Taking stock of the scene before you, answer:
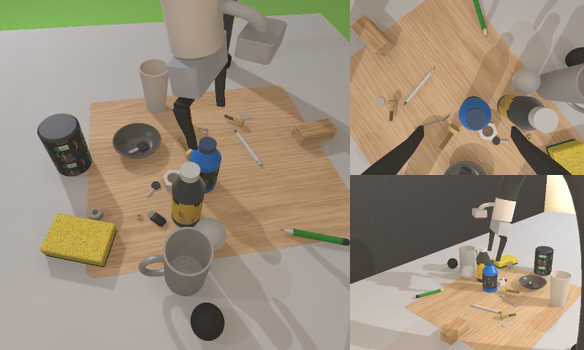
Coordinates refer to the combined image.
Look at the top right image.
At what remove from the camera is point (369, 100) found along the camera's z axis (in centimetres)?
29.4

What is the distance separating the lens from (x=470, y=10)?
29.4cm

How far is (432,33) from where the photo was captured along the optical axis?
0.968 ft

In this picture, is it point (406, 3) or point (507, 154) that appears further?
point (406, 3)

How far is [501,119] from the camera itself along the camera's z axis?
0.928 ft

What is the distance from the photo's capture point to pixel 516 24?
290 millimetres

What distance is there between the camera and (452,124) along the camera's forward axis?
0.283 meters

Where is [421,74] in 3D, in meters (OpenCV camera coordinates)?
(-0.113, -0.032, 0.292)

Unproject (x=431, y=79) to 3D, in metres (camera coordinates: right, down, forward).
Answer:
(-0.089, -0.021, 0.291)

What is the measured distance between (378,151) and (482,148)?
0.839 ft

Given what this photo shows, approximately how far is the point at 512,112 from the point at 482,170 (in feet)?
0.541

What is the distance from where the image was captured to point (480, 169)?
0.868 feet

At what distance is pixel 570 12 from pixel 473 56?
260mm

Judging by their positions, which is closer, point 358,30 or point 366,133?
point 358,30

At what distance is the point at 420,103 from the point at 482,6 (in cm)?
28.9

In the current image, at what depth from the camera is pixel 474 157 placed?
0.282 m
